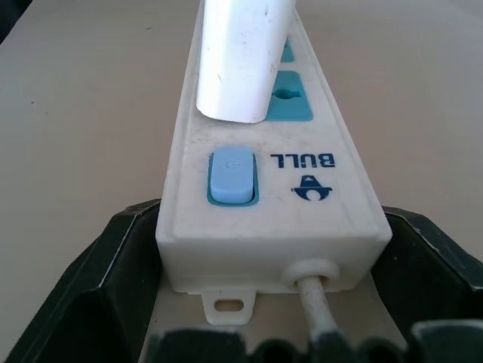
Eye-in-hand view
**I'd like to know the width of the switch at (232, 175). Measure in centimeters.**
1.1 centimeters wide.

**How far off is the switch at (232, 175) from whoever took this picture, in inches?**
The camera is 3.0 inches from the switch at (232, 175).

